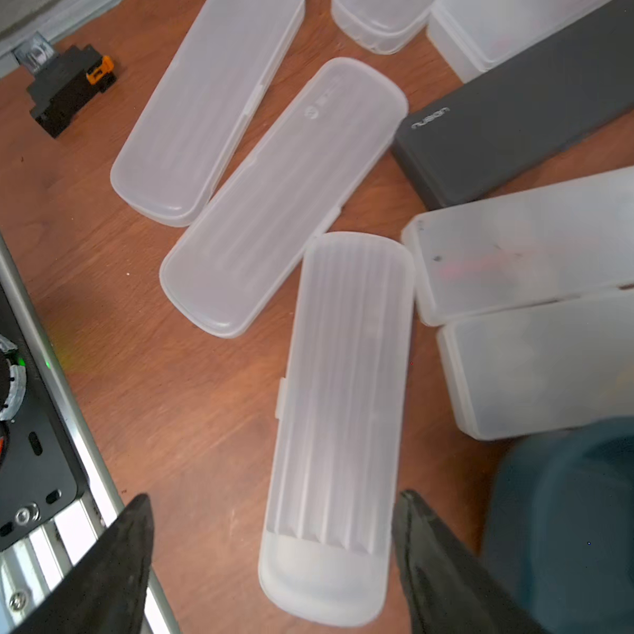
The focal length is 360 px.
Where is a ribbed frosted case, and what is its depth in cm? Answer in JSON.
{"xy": [343, 385], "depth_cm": 23.7}
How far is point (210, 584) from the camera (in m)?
0.229
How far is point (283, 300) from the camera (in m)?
0.261
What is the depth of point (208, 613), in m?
0.226
